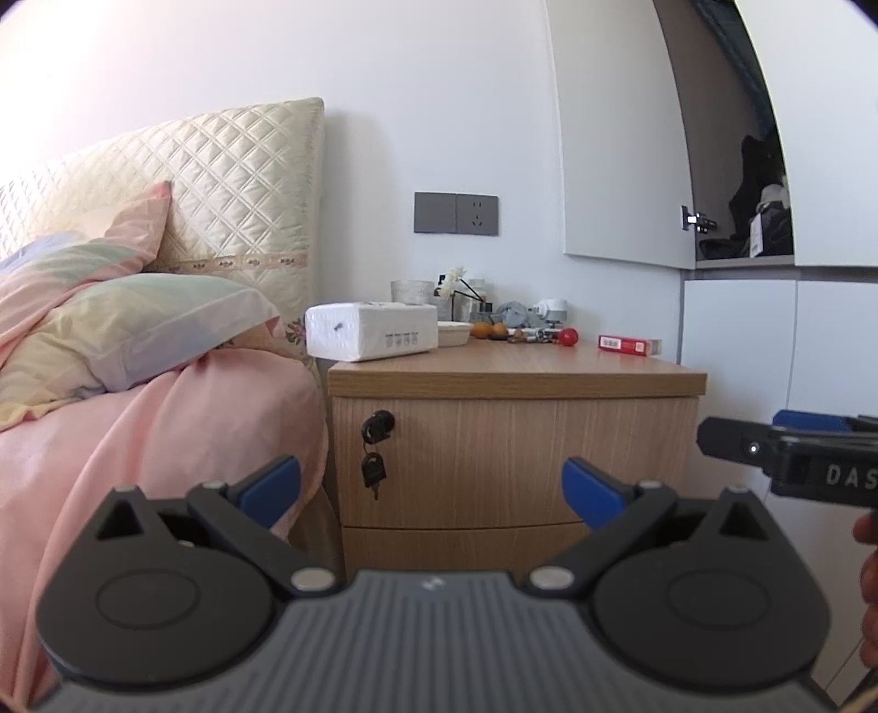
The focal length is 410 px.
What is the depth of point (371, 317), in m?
0.41
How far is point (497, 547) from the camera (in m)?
0.40
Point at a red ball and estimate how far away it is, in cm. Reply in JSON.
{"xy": [569, 335], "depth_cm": 60.3}
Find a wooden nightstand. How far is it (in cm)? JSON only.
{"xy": [515, 378], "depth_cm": 36.7}
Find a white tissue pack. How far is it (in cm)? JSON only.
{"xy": [372, 332], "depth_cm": 40.8}
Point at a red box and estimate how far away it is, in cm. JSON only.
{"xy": [629, 346], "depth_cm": 52.4}
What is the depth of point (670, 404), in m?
0.39
